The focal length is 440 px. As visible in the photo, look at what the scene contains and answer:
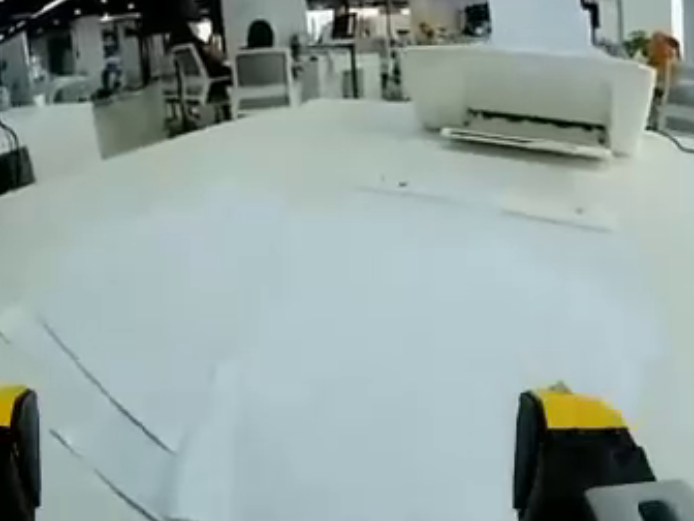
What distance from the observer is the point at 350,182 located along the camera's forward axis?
1.626 feet

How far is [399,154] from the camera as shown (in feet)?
1.960

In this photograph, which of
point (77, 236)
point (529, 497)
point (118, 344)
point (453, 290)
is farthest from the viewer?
point (77, 236)

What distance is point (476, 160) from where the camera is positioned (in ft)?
1.857

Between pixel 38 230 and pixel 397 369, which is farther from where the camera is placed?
pixel 38 230

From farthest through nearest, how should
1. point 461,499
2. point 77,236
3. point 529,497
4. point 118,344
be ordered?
point 77,236, point 118,344, point 461,499, point 529,497

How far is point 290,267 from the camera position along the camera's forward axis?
327 millimetres

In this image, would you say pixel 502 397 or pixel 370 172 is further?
pixel 370 172

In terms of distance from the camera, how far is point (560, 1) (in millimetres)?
717

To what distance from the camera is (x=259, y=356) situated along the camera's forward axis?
0.780 feet

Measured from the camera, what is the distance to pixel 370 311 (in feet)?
0.905

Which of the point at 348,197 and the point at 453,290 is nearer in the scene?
the point at 453,290

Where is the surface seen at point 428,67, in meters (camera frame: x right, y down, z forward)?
(0.142, -0.309, 0.653)

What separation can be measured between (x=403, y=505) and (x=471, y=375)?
0.086 metres

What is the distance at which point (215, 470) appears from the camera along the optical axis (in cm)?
16.8

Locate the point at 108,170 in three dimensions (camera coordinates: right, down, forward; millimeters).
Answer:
(-362, -131, 580)

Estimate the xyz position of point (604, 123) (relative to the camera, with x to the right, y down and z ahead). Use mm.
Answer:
(421, -197, 583)

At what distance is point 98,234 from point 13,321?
0.155 metres

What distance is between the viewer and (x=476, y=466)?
0.170 meters

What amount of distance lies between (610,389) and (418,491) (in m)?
0.120

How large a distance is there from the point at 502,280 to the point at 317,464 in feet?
0.627

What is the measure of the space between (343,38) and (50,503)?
3783mm

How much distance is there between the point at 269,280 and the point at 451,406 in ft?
0.537
